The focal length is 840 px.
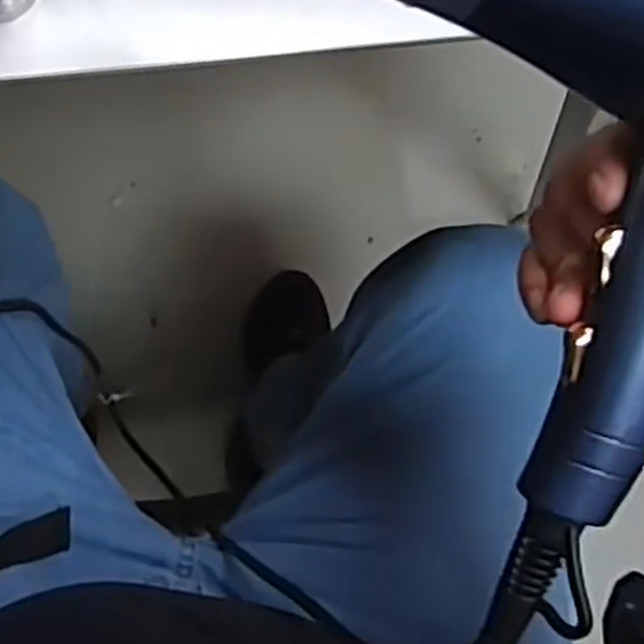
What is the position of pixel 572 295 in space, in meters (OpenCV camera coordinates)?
(0.079, -0.010, 0.300)

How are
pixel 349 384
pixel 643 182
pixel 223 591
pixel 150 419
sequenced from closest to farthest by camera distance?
pixel 643 182 < pixel 223 591 < pixel 349 384 < pixel 150 419

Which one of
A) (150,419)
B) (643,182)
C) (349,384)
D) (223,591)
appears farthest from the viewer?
(150,419)

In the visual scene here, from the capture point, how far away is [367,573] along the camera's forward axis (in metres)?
0.507

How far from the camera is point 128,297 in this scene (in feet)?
3.391

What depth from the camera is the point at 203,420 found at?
3.476ft

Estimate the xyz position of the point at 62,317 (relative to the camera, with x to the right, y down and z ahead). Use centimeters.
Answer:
(-22.0, -0.3, 68.6)

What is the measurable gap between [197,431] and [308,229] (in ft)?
0.977

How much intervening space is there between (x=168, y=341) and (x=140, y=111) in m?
0.299

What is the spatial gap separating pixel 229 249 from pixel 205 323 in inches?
3.98

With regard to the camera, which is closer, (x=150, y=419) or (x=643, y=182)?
(x=643, y=182)

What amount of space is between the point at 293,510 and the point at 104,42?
0.323m

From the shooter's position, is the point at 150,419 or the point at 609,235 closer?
the point at 609,235

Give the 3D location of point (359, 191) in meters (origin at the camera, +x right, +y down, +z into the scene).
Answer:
(0.044, -0.174, 1.124)

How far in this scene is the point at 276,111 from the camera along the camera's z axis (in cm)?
110.0

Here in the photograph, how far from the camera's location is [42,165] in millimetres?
1024

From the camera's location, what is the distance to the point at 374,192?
1124mm

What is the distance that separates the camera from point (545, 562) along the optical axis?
1.021ft

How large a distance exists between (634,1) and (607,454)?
0.138 meters

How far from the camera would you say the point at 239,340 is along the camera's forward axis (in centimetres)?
107.8

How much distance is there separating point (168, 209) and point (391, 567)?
2.199ft

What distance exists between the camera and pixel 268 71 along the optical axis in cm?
108.8

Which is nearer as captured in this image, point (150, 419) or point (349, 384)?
point (349, 384)
